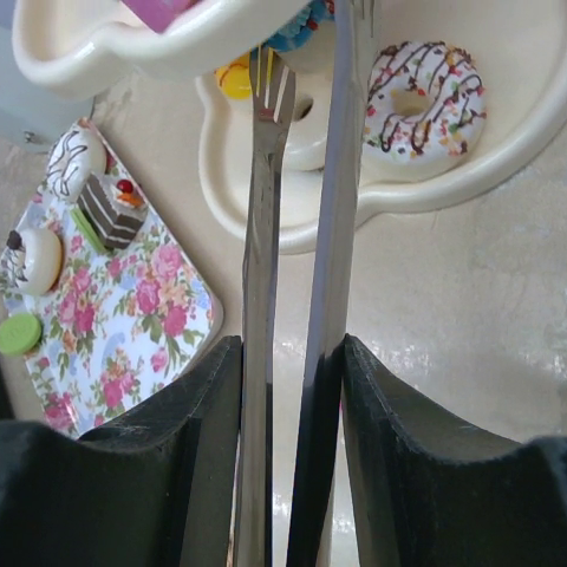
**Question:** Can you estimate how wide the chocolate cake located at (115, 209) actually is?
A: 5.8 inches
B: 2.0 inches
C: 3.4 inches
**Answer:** B: 2.0 inches

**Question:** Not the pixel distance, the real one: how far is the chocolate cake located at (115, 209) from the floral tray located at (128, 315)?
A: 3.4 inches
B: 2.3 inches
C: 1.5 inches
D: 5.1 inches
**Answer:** A: 3.4 inches

